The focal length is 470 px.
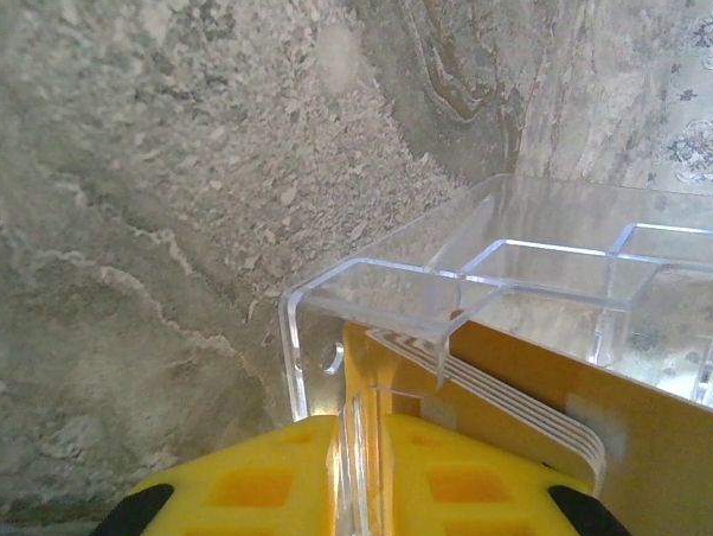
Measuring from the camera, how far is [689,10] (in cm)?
47.3

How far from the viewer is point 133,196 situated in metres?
0.061

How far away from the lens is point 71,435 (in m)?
0.061

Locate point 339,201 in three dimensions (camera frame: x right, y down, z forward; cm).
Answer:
(-0.3, -1.4, 9.4)

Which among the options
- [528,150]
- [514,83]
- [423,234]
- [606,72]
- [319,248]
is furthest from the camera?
[606,72]

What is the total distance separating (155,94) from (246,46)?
0.67 inches

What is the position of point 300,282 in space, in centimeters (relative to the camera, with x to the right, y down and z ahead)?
(-1.1, 0.3, 9.0)

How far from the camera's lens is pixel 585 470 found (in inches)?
2.58

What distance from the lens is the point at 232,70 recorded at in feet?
0.224

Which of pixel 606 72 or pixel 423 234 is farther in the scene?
pixel 606 72

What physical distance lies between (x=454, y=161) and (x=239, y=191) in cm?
7.4

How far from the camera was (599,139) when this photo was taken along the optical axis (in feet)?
0.864

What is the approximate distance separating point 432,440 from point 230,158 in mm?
56

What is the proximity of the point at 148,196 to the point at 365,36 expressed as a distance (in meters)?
0.053

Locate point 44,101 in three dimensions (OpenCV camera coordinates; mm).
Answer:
(-34, -18, 50)

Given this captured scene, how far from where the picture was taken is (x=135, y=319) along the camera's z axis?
6.5 cm

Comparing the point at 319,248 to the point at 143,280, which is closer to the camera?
the point at 143,280

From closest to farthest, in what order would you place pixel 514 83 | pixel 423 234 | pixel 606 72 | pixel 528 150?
pixel 423 234 < pixel 514 83 < pixel 528 150 < pixel 606 72

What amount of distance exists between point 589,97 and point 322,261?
19.7cm

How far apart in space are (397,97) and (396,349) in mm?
54

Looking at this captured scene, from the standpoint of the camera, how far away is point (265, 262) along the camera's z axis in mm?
82

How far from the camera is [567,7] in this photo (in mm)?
175

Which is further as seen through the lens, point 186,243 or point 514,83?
point 514,83
